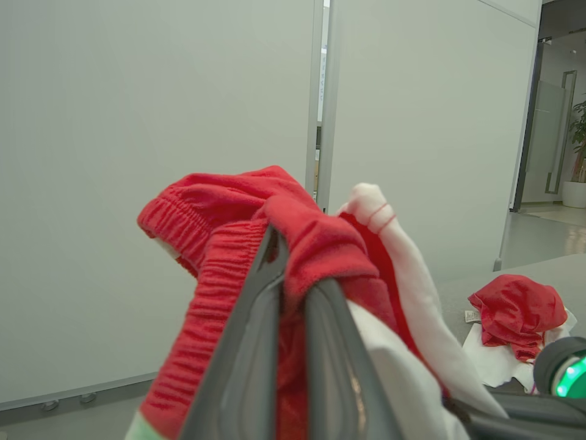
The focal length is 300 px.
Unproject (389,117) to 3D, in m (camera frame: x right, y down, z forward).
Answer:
(0.302, -0.321, 0.927)

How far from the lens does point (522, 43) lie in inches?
43.19

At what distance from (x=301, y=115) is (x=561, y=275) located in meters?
0.81

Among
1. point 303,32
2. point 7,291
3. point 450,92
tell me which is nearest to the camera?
point 7,291

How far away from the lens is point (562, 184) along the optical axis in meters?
4.06

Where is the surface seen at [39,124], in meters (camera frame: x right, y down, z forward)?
(-0.505, -0.189, 0.554)

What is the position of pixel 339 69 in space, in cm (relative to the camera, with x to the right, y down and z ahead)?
(13.0, -42.1, 82.2)

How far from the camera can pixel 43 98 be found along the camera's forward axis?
1.794 feet

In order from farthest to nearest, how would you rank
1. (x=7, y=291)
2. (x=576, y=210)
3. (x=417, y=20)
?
(x=576, y=210) → (x=417, y=20) → (x=7, y=291)

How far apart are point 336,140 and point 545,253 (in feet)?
7.87

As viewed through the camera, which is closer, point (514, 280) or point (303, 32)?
point (514, 280)

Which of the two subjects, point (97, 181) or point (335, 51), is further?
point (335, 51)

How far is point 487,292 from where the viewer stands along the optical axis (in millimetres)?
539

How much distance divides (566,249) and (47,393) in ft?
11.04

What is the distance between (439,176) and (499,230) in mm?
473

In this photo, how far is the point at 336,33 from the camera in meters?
0.79

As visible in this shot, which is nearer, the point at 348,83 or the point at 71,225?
the point at 71,225

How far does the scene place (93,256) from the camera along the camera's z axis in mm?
654

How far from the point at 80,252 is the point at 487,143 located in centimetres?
136.6

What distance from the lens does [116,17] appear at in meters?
0.57

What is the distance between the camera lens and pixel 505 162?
3.988 ft

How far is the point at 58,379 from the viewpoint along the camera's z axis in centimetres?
67.5

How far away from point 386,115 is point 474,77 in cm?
40.8
